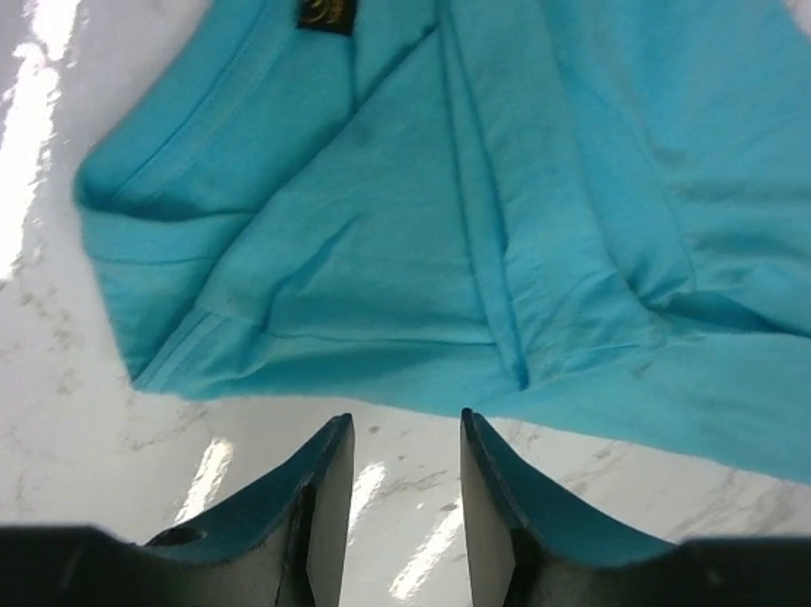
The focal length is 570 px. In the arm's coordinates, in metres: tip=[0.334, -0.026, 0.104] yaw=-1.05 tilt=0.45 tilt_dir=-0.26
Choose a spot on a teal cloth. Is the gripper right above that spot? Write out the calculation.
Teal cloth: pixel (568, 214)
Where the gripper would land: (335, 290)
Error right in the picture ≈ 0.093 m
Error up in the picture ≈ 0.021 m
Picture right, in the arm's axes = (cos(yaw), sin(yaw)) = (cos(-1.05), sin(-1.05)) = (0.498, -0.867)
Picture up, in the arm's axes = (-sin(yaw), cos(yaw)) = (0.867, 0.498)
Move = error right * picture right + error up * picture up = 0.093 * (0.498, -0.867) + 0.021 * (0.867, 0.498) = (0.065, -0.070) m
Target = tip + move = (0.334, -0.026) + (0.065, -0.070) = (0.399, -0.096) m
Distance to move = sqrt(0.065^2 + (-0.070)^2) = 0.096 m
Lined up (within 0.02 m)? 0.096 >= 0.02, so no
